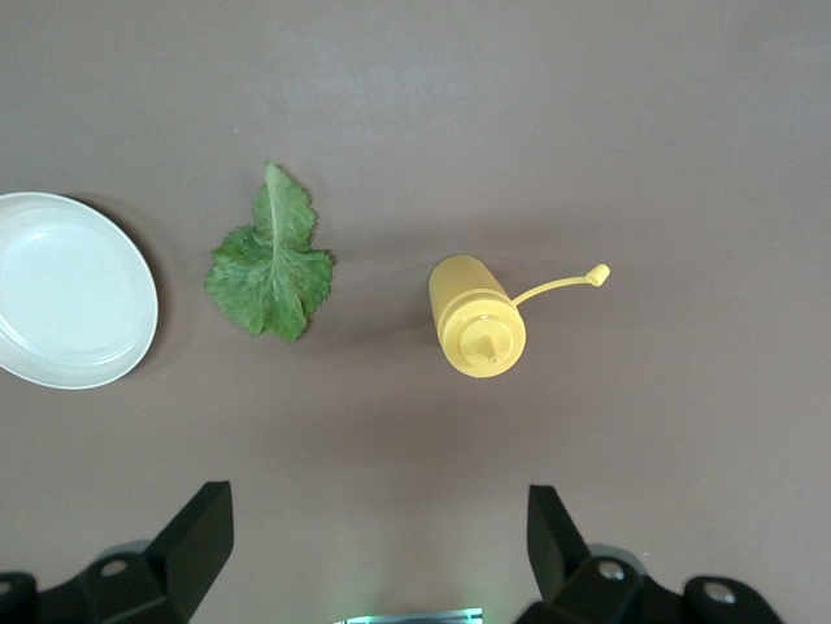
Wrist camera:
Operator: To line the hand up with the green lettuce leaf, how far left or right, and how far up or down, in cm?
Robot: 13.6 centimetres to the left, 5.4 centimetres up
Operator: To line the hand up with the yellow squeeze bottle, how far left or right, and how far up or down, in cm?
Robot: 5.7 centimetres to the right, 2.9 centimetres up
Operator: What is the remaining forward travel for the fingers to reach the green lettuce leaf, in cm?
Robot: ~34.1 centimetres
